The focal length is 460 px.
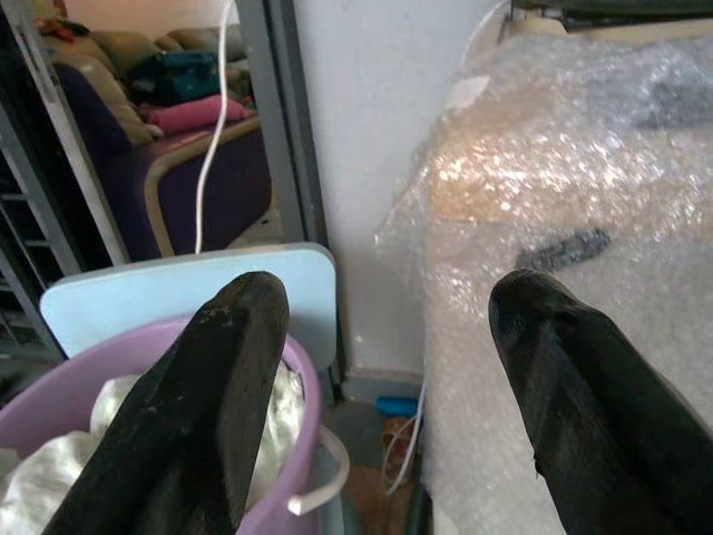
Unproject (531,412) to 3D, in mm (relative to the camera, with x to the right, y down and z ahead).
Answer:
(32, 27, 84)

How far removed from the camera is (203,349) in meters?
0.069

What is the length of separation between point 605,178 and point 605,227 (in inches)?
1.08

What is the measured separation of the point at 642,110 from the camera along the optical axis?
0.247 meters

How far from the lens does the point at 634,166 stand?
0.244m

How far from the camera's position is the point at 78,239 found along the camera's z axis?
1.227 meters

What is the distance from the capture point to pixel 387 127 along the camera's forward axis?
0.833m

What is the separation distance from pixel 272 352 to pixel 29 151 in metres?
1.289

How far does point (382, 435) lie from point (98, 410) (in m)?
0.697

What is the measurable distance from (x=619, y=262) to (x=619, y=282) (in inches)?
0.48

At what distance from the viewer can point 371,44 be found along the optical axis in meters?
0.767

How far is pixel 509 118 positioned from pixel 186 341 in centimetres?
25.8

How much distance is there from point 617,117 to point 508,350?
21.7cm

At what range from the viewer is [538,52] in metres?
0.304

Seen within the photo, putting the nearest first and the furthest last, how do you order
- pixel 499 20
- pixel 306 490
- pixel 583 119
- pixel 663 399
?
pixel 663 399 < pixel 583 119 < pixel 306 490 < pixel 499 20

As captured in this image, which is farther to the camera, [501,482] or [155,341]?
[155,341]

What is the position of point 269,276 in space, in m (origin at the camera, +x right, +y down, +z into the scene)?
(-0.020, 0.002, 0.101)

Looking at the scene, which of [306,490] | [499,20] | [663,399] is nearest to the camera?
[663,399]

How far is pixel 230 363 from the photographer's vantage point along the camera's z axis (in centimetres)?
6.6

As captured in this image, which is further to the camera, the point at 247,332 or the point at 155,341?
the point at 155,341

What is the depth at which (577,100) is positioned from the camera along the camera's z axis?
26.3 centimetres

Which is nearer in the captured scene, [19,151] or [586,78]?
[586,78]

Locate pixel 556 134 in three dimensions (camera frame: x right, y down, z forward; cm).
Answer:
(11.4, -7.6, 25.9)
